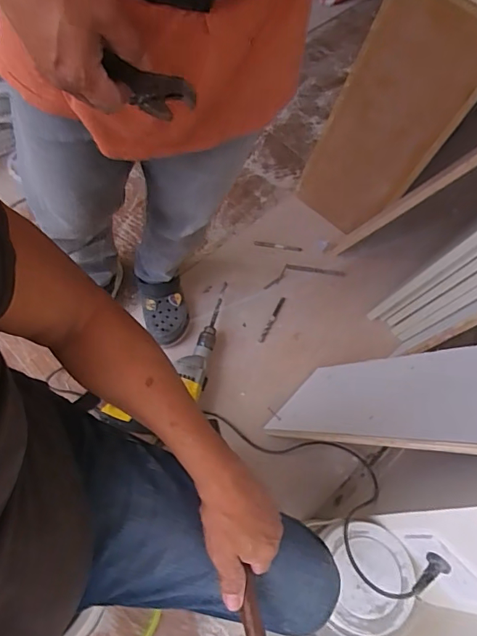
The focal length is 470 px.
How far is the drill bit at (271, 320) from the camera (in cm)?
117.3
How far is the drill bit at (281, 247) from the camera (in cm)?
124.9
